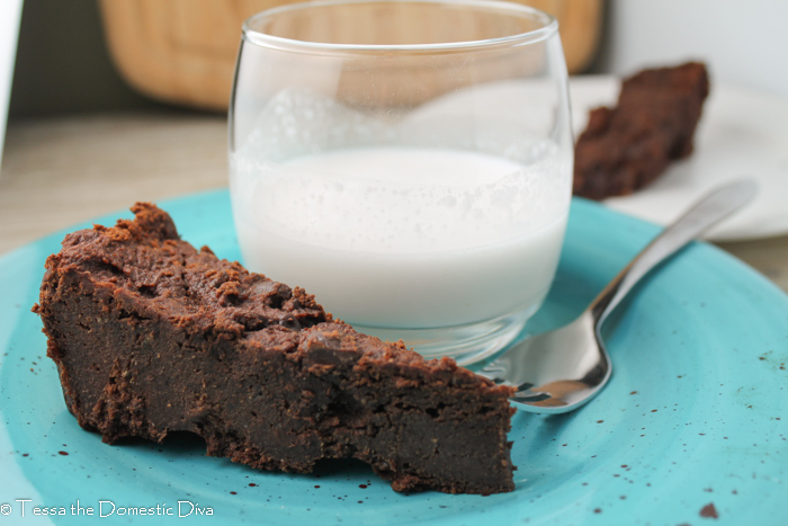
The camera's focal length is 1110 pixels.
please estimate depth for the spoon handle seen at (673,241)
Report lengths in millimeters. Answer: approx. 298 mm
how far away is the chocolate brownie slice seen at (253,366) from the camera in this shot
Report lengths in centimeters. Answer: approx. 22 cm
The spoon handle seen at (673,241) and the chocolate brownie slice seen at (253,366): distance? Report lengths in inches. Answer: approx. 5 in
